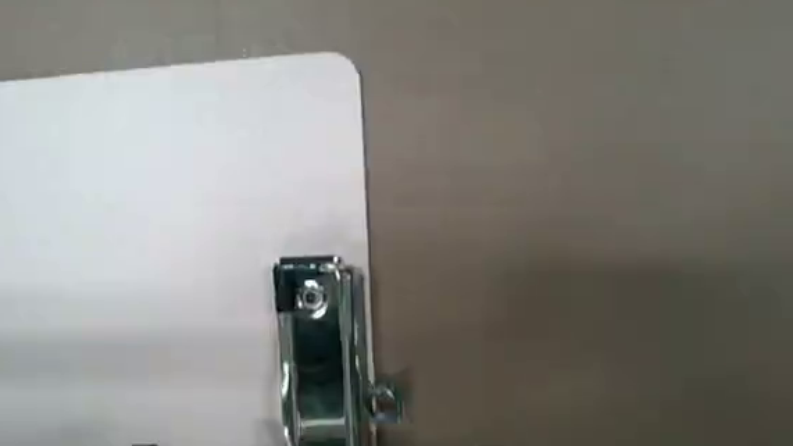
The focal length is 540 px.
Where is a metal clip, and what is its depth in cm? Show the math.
Location: (331, 405)
Endpoints: (281, 403), (398, 396)
Span in the image = sqrt((398 - 281)**2 + (403 - 396)**2) = 117 px
True span ~ 3.8 cm
Distance = focal length * true span / span in the image = 540 * 3.8 / 117 = 17.5 cm
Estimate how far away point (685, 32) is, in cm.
15.4
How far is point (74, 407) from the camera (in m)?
0.191
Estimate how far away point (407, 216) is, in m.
0.170
